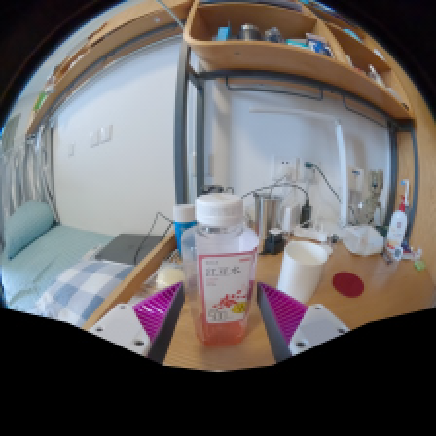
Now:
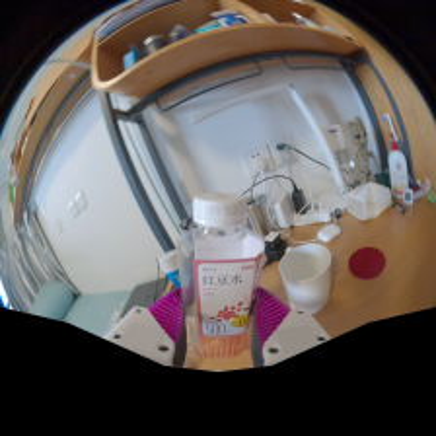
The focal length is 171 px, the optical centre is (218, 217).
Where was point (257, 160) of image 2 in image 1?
[285, 167]
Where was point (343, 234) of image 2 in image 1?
[333, 256]
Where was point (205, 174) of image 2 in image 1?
[236, 158]
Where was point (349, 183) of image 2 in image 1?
[351, 222]
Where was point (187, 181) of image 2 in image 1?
[217, 157]
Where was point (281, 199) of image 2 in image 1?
[292, 206]
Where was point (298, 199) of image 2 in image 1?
[306, 213]
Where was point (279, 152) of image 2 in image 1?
[305, 169]
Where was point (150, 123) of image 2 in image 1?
[208, 94]
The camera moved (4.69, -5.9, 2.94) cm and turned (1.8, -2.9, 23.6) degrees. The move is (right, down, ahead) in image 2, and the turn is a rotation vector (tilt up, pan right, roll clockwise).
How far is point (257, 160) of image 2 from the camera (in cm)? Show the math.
Match in image 1: (285, 167)
Lens distortion: too large to triangulate
Estimated depth: about 48.8 cm
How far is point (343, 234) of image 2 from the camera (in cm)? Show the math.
Match in image 1: (333, 256)
Lens distortion: too large to triangulate
Estimated depth: about 31.9 cm
